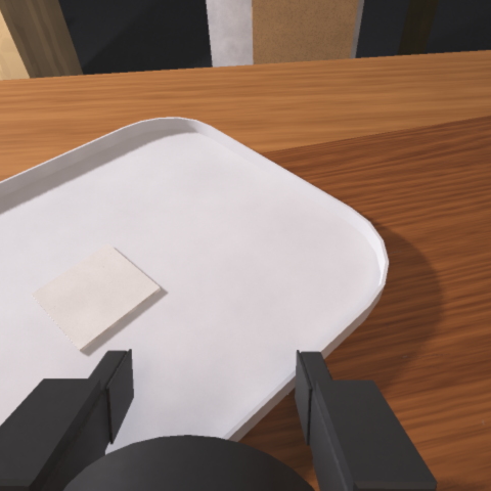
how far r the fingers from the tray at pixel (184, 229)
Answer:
~129 mm
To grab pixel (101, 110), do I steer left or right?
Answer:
left
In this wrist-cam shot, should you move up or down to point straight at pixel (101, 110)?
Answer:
up
